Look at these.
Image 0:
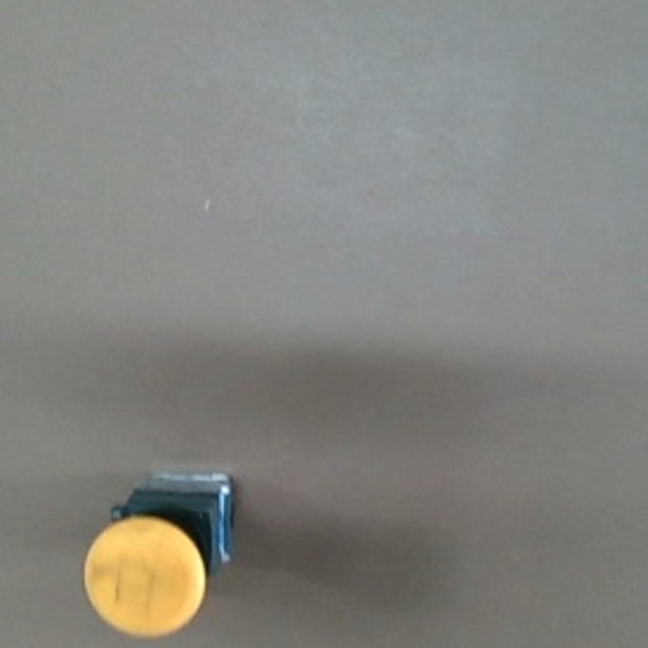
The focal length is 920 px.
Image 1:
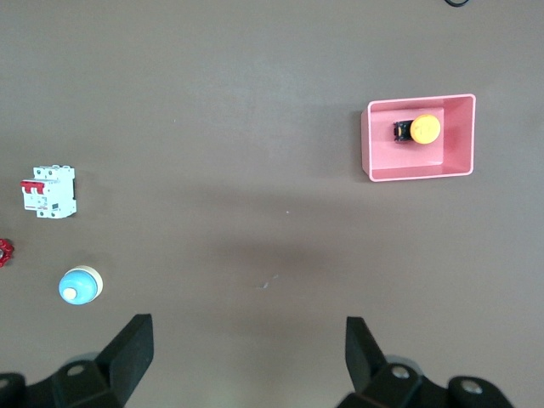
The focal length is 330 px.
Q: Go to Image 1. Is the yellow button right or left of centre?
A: right
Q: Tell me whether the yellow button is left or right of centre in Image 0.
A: left
